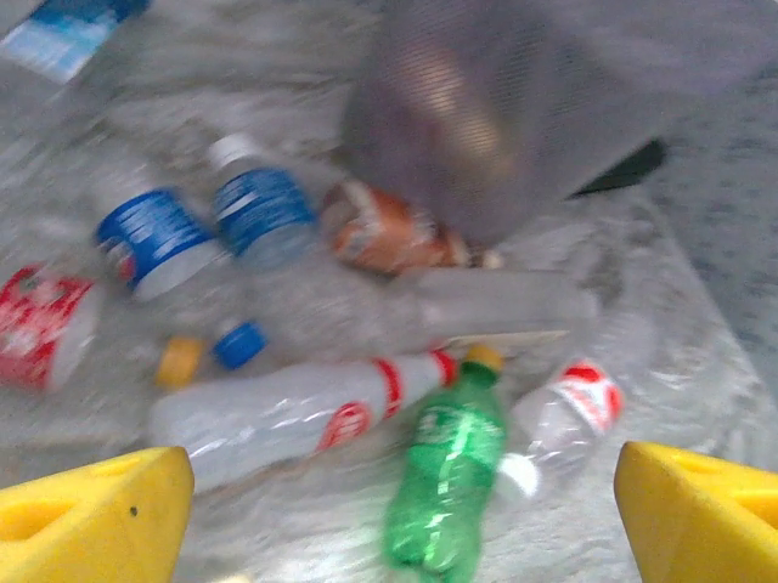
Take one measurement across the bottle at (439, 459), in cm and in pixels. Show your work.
True size ≈ 5.8 cm
Edges: (407, 452), (495, 472)
Apparent size = √((495 − 407)² + (472 − 452)²) = 90 px
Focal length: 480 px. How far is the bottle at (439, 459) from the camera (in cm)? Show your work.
Depth = focal length × true size / apparent size = 480 × 5.8 / 90 = 30.9 cm
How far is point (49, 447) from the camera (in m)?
0.253
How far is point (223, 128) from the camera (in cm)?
39.5
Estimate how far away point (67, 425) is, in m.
0.261
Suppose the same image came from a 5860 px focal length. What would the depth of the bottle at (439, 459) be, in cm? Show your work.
Depth = focal length × true size / apparent size = 5860 × 5.8 / 90 = 377.6 cm
